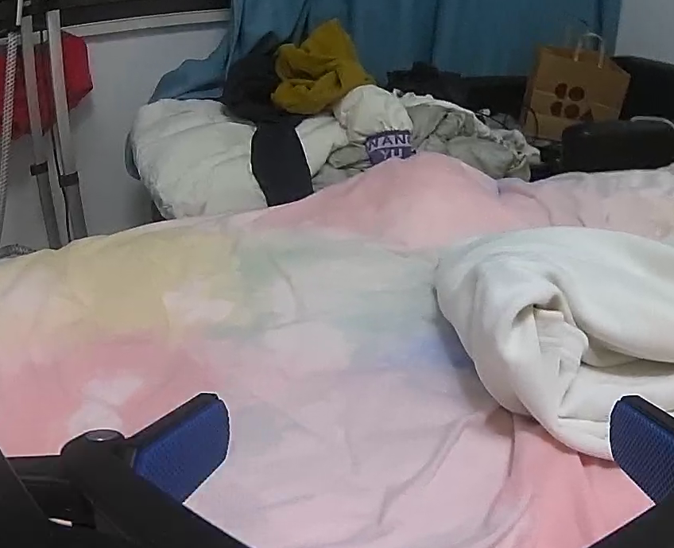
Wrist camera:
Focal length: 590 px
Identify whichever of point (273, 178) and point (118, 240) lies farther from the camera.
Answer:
point (273, 178)
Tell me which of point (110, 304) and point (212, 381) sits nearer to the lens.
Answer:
point (212, 381)
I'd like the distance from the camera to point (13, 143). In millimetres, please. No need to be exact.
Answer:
1587
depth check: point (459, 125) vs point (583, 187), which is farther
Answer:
point (459, 125)
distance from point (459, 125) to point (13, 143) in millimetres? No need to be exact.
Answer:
1299
